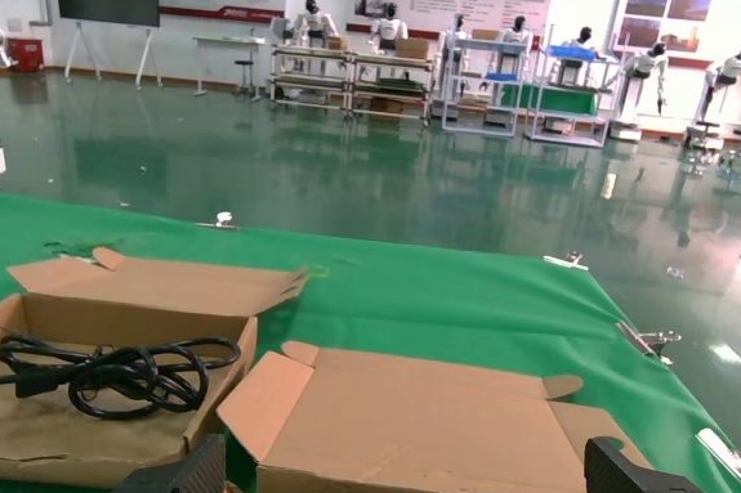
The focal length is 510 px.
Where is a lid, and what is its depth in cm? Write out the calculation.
Position in the image: (161, 285)
Opposite edges: (20, 266), (295, 296)
Span in pixels = √((295 - 20)² + (296 - 266)²) = 277 px
Actual span ≈ 31.5 cm
Depth = focal length × actual span / span in pixels = 510 × 31.5 / 277 = 58.0 cm
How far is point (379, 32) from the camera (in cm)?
595.2
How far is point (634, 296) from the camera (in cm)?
277.1
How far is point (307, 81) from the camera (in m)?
6.130
